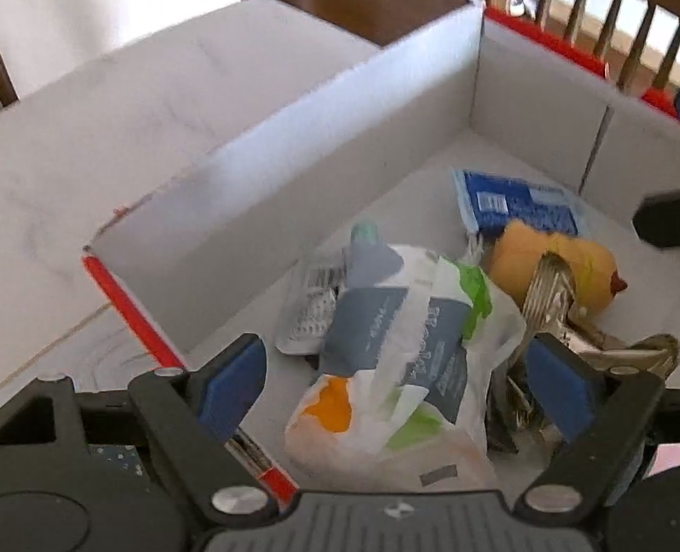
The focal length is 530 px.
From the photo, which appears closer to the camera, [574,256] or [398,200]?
[574,256]

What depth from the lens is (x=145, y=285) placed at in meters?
0.24

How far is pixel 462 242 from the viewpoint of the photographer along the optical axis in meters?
0.33

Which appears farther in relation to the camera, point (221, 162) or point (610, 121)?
point (610, 121)

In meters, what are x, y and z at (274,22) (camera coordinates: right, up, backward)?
(-0.072, 0.256, -0.498)

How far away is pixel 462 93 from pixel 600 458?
32.2 cm

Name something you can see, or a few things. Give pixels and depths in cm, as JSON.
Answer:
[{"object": "box", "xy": [331, 139], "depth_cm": 27.8}]

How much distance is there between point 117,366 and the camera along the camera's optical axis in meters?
0.30

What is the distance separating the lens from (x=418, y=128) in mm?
334

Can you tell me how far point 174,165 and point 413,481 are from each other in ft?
0.99

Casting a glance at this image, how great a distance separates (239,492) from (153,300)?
19.7cm

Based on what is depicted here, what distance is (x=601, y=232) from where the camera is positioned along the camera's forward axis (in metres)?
0.33

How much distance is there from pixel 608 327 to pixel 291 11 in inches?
17.13

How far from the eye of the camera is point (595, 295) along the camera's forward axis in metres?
0.26

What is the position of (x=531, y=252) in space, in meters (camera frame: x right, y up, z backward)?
(0.100, 0.011, -0.267)

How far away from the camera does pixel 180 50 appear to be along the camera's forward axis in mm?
480

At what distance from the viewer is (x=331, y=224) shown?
32.6 cm

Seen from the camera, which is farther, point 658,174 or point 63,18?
point 63,18
